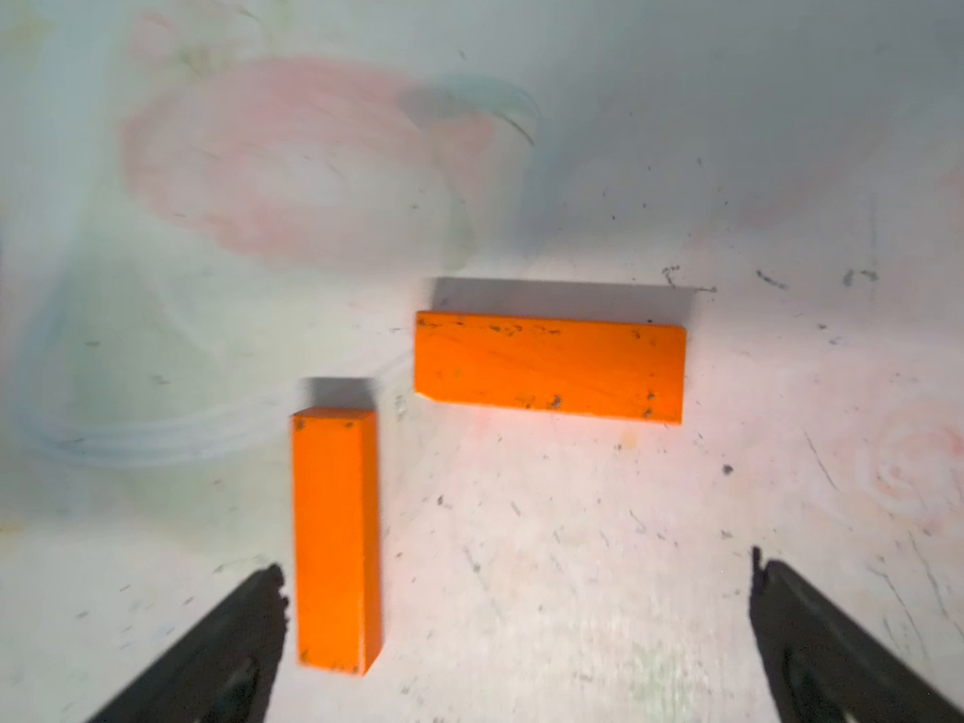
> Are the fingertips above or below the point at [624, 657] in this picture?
The fingertips appear above the point at [624, 657] in the picture.
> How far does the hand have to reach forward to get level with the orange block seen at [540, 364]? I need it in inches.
2.8 in forward.
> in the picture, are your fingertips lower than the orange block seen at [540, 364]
Yes.
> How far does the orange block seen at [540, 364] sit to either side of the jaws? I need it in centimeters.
Just about 1.0 cm to the right.
